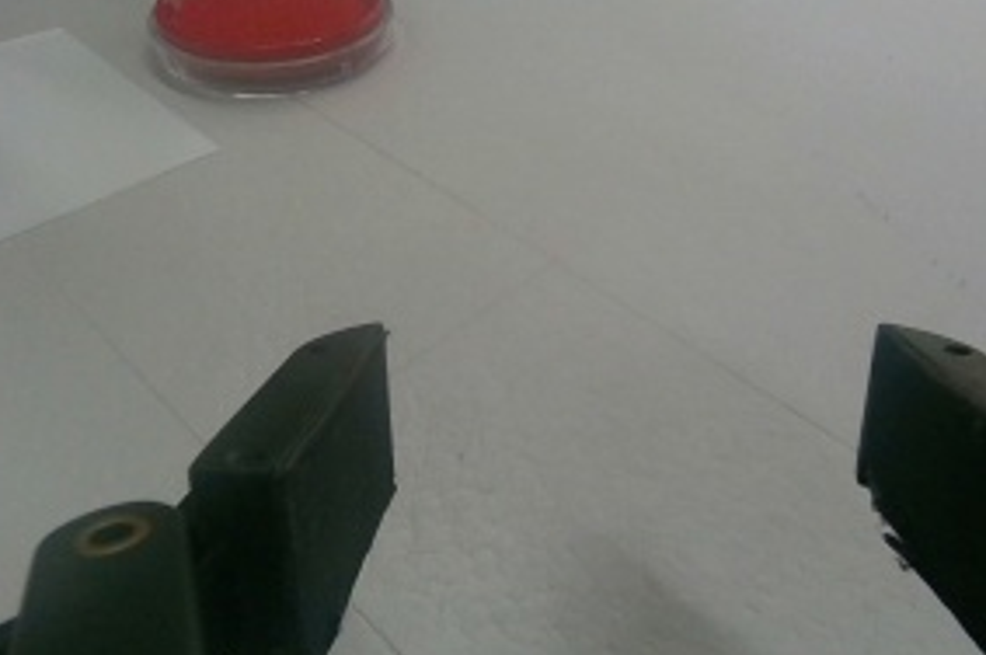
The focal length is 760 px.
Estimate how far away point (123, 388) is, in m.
0.159
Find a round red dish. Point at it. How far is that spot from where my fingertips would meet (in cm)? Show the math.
Where the fingertips would meet: at (619, 391), depth ~ 11.2 cm
Round red dish: at (270, 22), depth ~ 25.0 cm
Ahead = object depth - fingertip depth = 25.0 - 11.2 = 13.8 cm
Right of the fingertips ~ -10.5 cm
Down from the fingertips ~ -11.2 cm
Straight-line distance = sqrt(ahead**2 + right**2 + down**2) = sqrt(13.8**2 + (-10.5)**2 + (-11.2)**2) = 20.6 cm
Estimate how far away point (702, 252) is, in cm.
20.2
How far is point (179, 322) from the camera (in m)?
0.174
